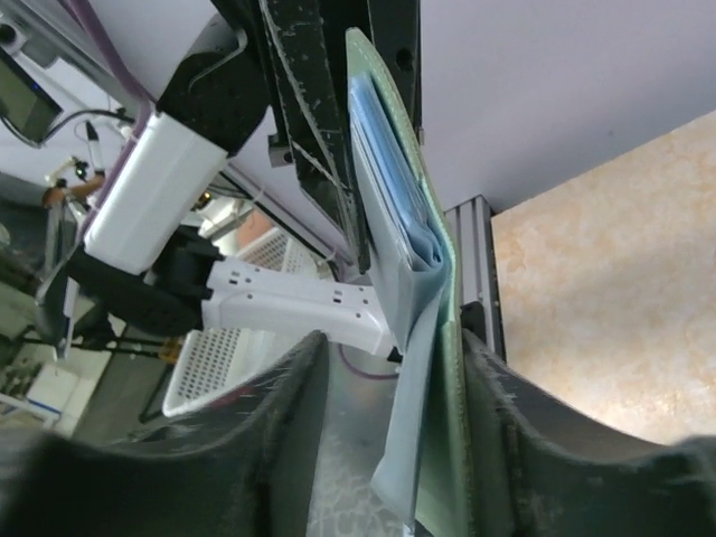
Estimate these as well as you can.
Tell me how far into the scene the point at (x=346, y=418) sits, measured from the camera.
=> ~69.3 cm.
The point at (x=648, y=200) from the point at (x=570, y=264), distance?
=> ~11.9 cm.
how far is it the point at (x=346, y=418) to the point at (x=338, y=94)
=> ~57.6 cm.
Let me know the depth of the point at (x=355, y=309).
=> ~50.2 cm.
